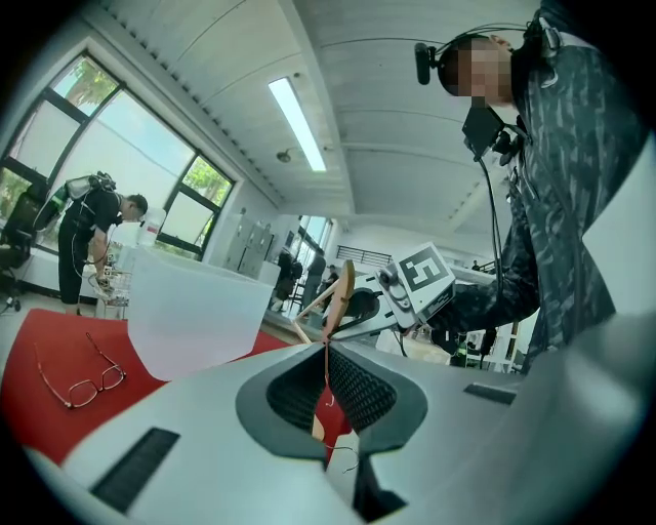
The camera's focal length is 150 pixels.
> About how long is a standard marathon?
About 42.2 kilometres (26.2 miles)
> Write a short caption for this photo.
Gripper's-eye view of a busy workshop
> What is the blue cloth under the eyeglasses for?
The surface under the glasses is red, not blue.
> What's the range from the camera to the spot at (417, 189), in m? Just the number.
2.22
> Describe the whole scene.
A fisheye view looks past dark, textured gripper jaws into a bright room with large windows and a long ceiling light. A person in patterned dark clothing and head-mounted gear stands at the right holding a device with a black-and-white marker, while another person bends over at the left. Eyeglasses and a translucent white object sit on a red surface.
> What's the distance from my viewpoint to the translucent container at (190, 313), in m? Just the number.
0.24
